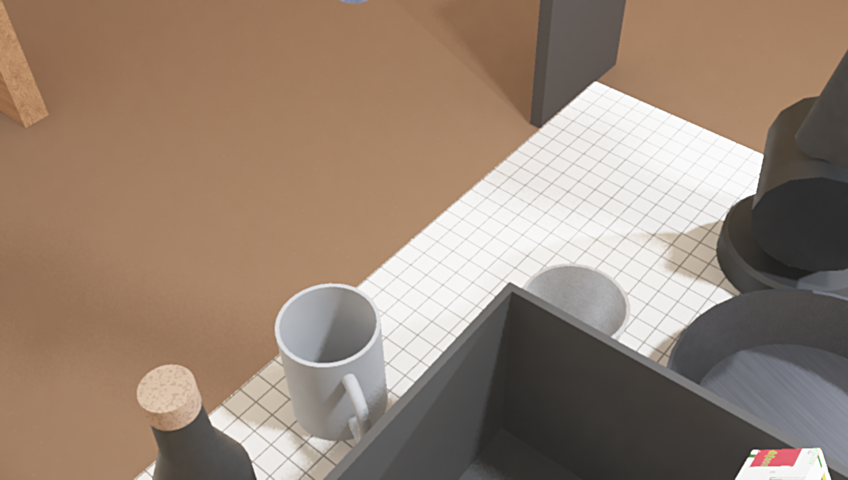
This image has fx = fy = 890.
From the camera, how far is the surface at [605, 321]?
72.6 centimetres
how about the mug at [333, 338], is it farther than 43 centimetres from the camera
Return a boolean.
True
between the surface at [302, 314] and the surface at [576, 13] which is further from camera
The surface at [576, 13]
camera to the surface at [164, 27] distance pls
264.4 centimetres
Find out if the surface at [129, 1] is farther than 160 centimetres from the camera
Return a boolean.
True
